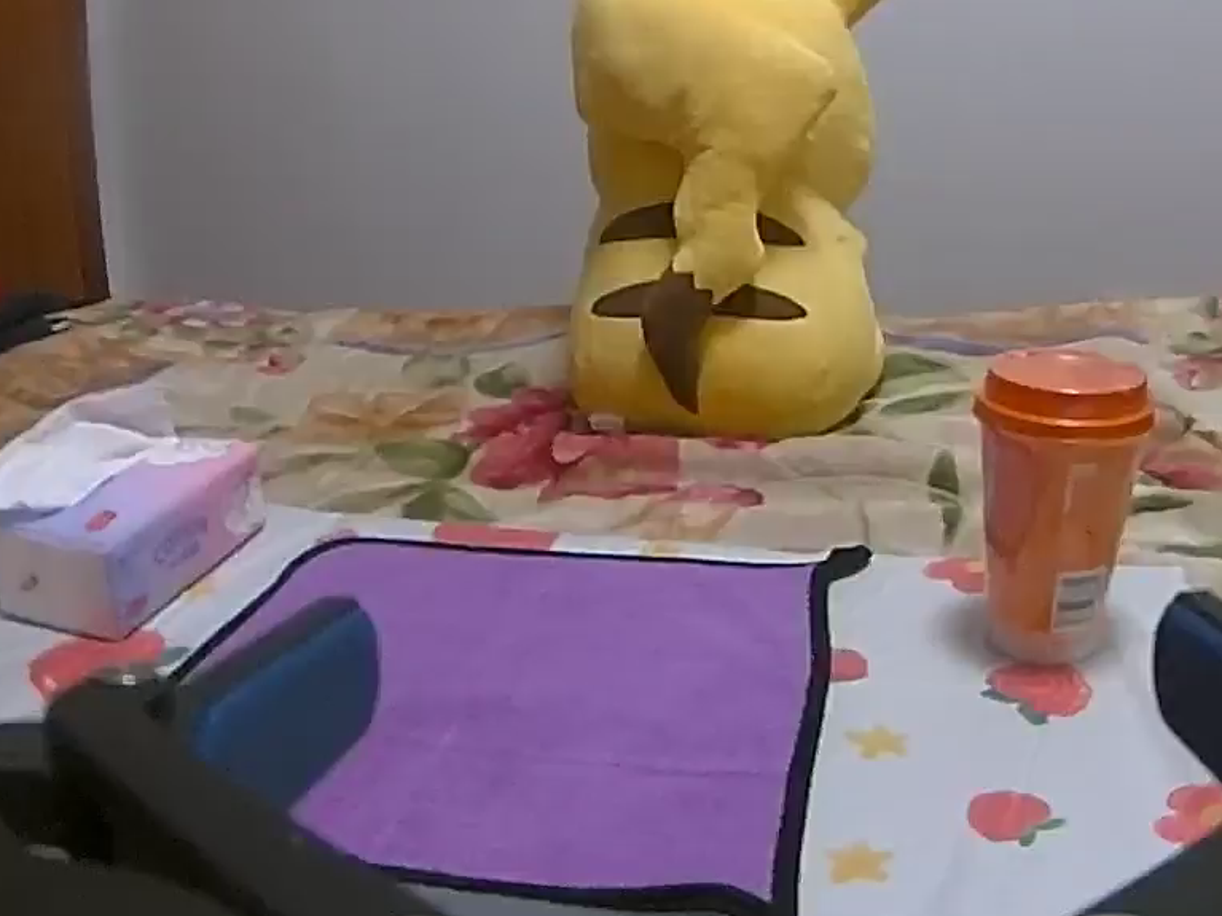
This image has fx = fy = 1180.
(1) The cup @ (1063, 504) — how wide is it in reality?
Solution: About 2.6 in.
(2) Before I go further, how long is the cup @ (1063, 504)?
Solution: About 5.7 in.
